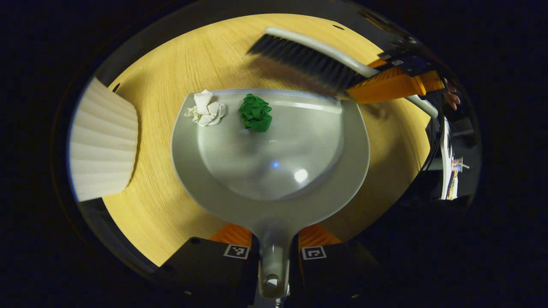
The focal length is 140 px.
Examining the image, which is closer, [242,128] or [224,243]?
[224,243]

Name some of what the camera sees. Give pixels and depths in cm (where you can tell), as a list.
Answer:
- desktop (171,68)
- dustpan (274,171): 16.3 cm

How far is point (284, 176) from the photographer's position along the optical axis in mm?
163

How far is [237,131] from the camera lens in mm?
161

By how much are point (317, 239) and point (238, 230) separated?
0.06 meters

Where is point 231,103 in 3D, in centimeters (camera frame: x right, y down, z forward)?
(-5.3, -7.7, 15.7)

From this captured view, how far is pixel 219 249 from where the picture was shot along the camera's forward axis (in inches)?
2.39

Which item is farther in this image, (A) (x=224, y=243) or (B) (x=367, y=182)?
(B) (x=367, y=182)

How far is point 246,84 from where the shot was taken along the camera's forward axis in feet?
0.57

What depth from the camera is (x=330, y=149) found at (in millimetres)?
168

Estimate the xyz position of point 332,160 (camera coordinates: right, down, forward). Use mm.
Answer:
(76, 5, 166)

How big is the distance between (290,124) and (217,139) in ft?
0.31

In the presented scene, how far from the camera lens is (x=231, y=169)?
15.8 cm

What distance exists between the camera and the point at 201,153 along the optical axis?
155 millimetres

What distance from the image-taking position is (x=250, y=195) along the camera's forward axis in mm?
156

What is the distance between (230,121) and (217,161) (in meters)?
0.06

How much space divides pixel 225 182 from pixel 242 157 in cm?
4.0
